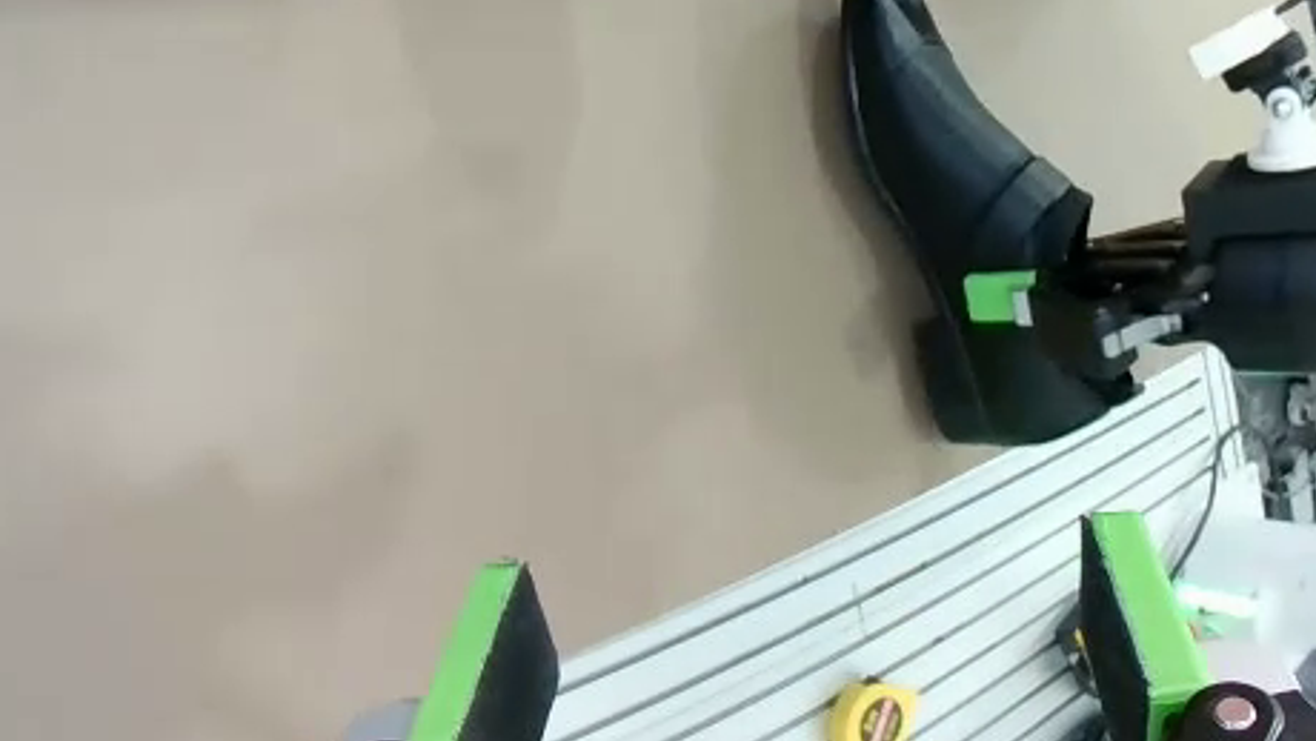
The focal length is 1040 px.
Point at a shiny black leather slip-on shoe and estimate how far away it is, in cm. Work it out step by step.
Position in the image: (976, 204)
Opposite edges: (884, 208), (1046, 160)
Apparent size = sqrt((1046 - 884)^2 + (208 - 160)^2) = 169 px
Actual size: about 8.3 cm
Distance from the camera = focal length * actual size / apparent size = 1040 * 8.3 / 169 = 51.1 cm
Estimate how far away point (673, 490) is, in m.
0.461
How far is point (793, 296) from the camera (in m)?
0.513
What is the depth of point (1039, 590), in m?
0.811
